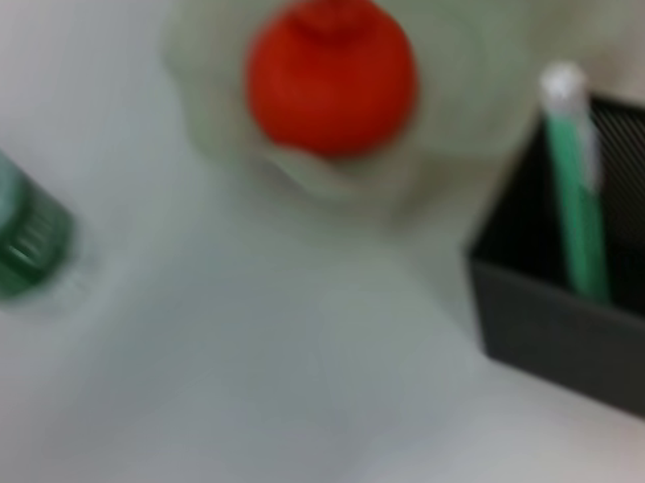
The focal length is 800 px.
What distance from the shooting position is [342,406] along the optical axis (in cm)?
35.2

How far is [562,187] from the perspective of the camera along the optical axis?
0.295m

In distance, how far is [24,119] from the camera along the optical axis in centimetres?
48.2

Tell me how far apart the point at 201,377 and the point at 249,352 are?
0.082 feet

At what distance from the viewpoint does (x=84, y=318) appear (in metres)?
0.406

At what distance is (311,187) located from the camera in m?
0.349

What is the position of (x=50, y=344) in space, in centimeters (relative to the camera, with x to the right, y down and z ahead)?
(-13.6, 5.2, 40.3)

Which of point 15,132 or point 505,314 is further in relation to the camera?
point 15,132

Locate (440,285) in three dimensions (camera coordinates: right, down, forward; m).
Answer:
(0.054, 0.020, 0.367)

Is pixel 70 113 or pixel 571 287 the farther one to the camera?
pixel 70 113

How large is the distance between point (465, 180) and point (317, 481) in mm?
157

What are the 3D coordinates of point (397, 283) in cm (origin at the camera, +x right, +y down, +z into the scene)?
(3.5, 2.0, 37.3)

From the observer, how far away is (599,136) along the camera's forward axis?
287 mm

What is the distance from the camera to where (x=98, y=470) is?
366 mm

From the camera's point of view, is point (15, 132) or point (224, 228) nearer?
point (224, 228)

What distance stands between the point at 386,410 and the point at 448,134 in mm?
143

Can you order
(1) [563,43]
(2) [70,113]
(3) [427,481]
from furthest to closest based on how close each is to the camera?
(2) [70,113] → (1) [563,43] → (3) [427,481]

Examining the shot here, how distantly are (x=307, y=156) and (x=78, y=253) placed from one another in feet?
0.414

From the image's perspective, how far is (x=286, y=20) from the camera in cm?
37.5

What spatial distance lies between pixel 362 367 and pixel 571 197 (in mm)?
121

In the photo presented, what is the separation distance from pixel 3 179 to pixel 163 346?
0.107m

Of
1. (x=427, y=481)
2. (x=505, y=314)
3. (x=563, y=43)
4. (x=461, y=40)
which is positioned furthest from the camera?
(x=461, y=40)

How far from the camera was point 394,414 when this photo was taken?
34.5 centimetres
